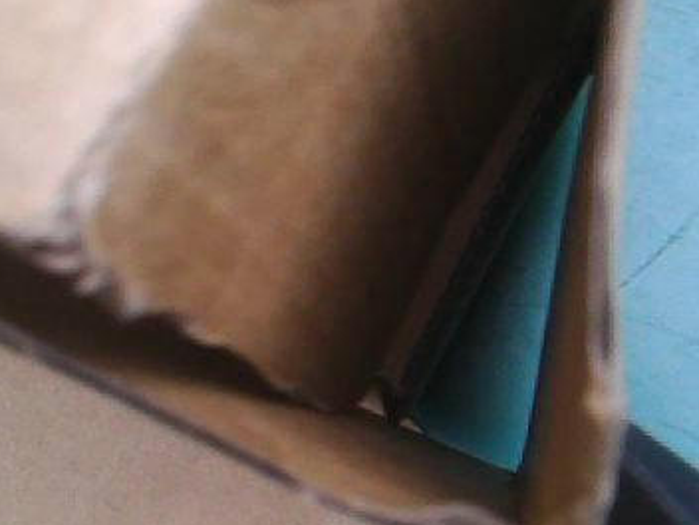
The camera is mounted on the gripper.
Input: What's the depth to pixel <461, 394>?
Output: 25.4 cm
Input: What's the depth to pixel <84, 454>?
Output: 26.5 cm
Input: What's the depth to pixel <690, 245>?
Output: 24.9 cm
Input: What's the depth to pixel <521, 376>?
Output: 25.2 cm
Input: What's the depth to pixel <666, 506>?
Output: 9.8 cm
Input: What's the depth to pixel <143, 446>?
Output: 26.3 cm
